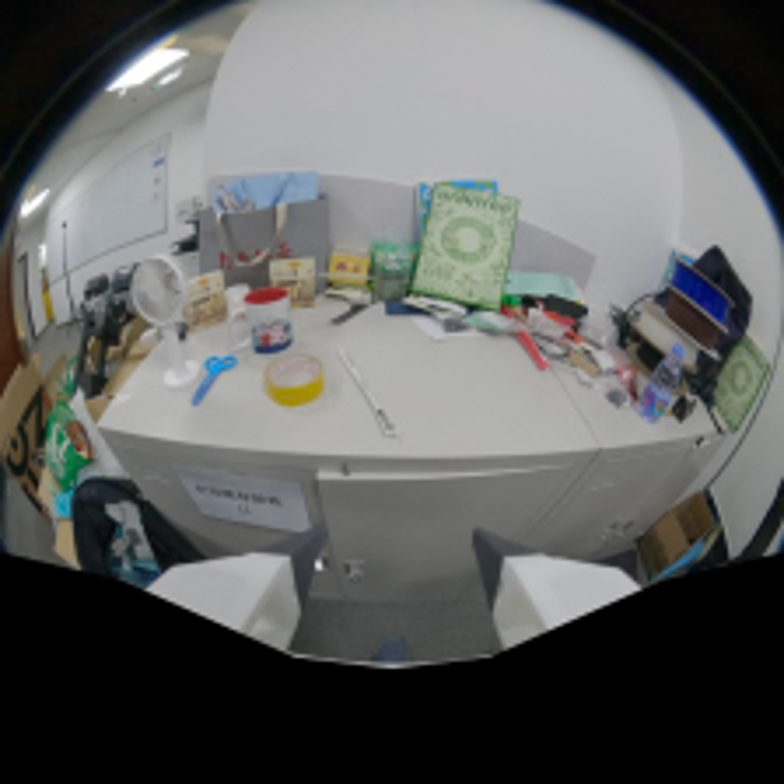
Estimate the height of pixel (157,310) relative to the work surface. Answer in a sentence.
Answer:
Relative to the work surface, the height of pixel (157,310) is 0.132 m.
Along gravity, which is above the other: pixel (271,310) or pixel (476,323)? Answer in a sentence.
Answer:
The one that's higher is pixel (271,310).
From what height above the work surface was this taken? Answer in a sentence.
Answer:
The lens's height over the work surface is 0.277 m.
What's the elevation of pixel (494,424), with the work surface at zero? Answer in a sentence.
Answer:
Measured up from the work surface, pixel (494,424) is at 0.000 m.
